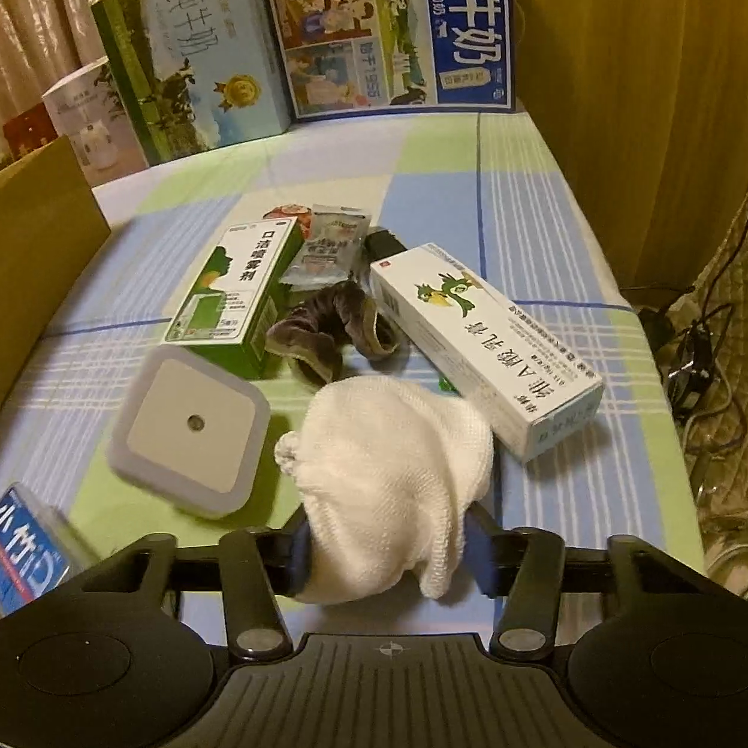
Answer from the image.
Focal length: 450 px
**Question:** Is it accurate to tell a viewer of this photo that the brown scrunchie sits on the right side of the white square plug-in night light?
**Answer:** Yes.

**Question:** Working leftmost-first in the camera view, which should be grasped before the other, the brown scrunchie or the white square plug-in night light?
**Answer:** The white square plug-in night light.

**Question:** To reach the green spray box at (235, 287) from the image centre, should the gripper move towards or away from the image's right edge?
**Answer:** Away from.

